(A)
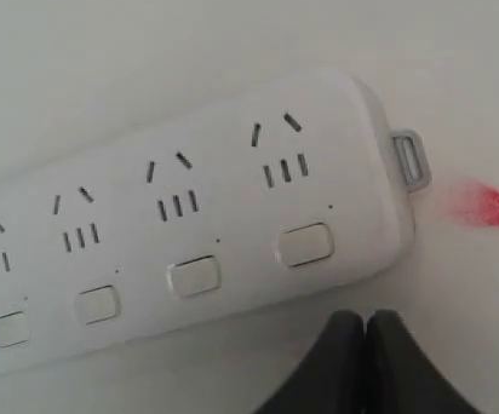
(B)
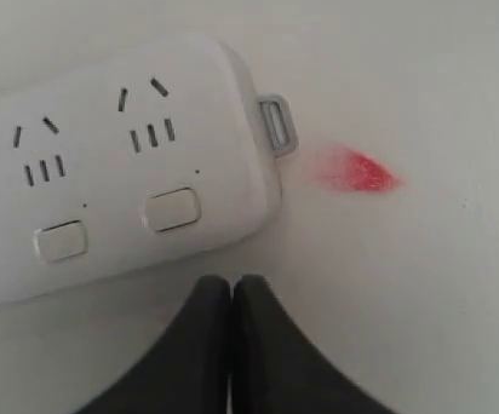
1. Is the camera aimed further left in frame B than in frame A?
no
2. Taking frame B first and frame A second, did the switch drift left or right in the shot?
right
